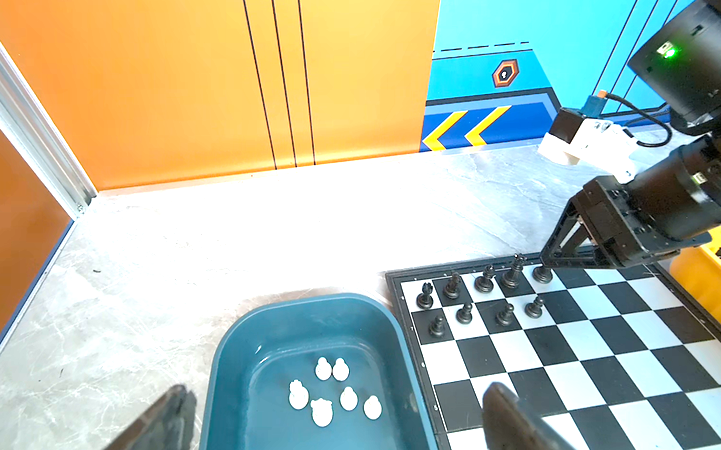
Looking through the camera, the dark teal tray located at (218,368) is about 10.4 inches away.
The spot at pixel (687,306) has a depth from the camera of 14.4 inches.
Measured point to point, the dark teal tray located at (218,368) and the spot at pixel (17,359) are 10.4 inches apart.
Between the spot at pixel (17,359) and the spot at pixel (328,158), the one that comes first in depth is the spot at pixel (17,359).
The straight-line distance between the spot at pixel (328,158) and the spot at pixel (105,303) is 15.5 inches.
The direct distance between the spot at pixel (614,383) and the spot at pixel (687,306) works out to 5.4 inches.
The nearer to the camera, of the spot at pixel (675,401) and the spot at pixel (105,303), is the spot at pixel (675,401).
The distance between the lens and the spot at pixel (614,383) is 12.2 inches.
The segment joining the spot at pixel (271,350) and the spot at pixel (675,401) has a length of 14.3 inches.
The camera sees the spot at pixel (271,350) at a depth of 12.8 inches.
